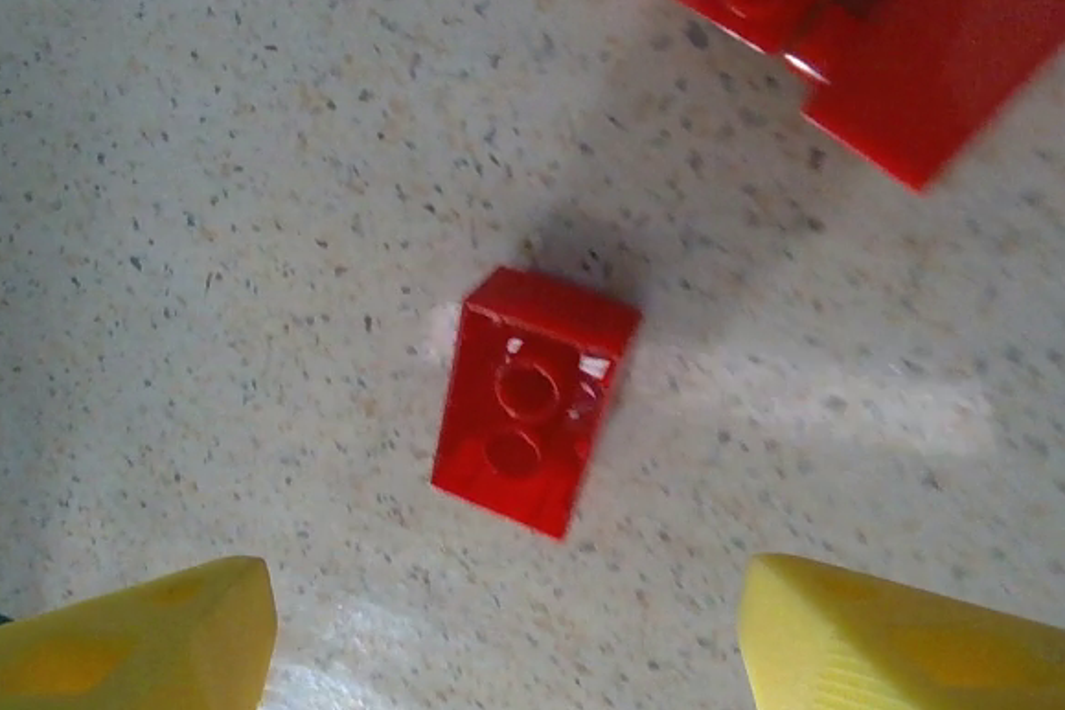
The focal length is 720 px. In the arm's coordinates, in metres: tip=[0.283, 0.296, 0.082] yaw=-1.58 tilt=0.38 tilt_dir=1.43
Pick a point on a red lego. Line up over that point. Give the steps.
Red lego: at (541, 339)
Where the gripper would land: (598, 412)
Gap right in the picture ≈ -0.011 m
Gap up in the picture ≈ 0.013 m
Picture right, in the arm's axes = (cos(yaw), sin(yaw)) = (cos(-1.58), sin(-1.58)) = (-0.009, -1.000)
Picture up, in the arm's axes = (-sin(yaw), cos(yaw)) = (1.000, -0.009)
Move = gap right × picture right + gap up × picture up = -0.011 × (-0.009, -1.000) + 0.013 × (1.000, -0.009) = (0.013, 0.011) m
New position = tip + move = (0.283, 0.296) + (0.013, 0.011) = (0.296, 0.307) m
Length of the move = √(0.013² + 0.011²) = 0.017 m
Lined up before moving (within 0.02 m)? 0.017 < 0.02, so yes
